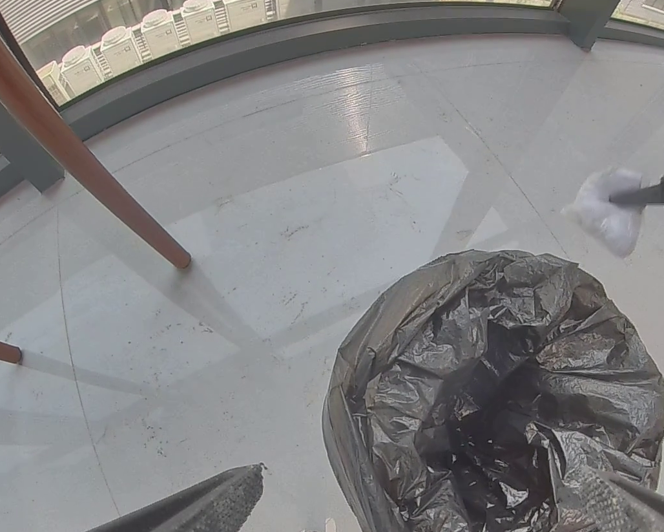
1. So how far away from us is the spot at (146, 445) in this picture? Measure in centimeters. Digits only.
40.0
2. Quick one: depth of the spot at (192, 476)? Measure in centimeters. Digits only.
38.1
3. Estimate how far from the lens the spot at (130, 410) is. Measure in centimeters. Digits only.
42.1
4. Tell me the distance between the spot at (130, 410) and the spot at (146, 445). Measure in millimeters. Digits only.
54
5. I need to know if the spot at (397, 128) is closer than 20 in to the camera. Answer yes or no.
No.
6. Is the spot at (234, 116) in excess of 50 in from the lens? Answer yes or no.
No.
